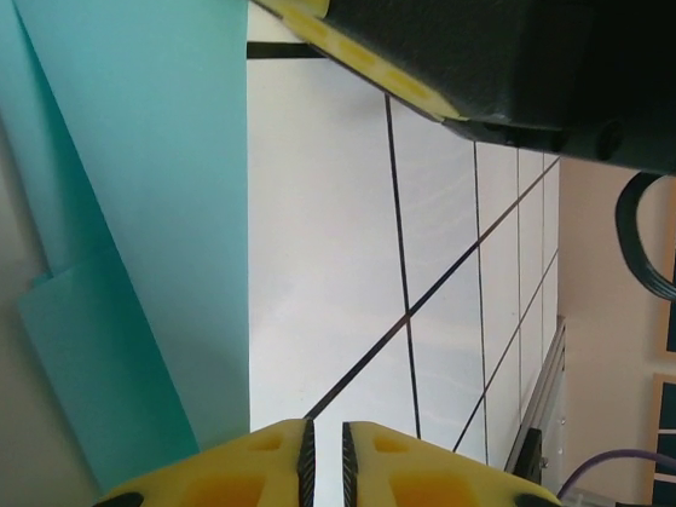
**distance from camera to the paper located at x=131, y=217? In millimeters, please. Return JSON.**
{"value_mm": 87}

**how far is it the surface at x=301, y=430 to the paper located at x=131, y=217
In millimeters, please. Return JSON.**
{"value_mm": 49}

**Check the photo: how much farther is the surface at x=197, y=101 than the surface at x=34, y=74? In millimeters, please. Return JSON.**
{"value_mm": 27}

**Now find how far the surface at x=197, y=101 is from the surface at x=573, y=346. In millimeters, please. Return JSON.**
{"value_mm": 646}

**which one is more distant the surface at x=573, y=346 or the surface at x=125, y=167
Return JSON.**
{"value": "surface at x=573, y=346"}

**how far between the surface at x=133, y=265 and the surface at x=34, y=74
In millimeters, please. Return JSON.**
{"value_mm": 35}

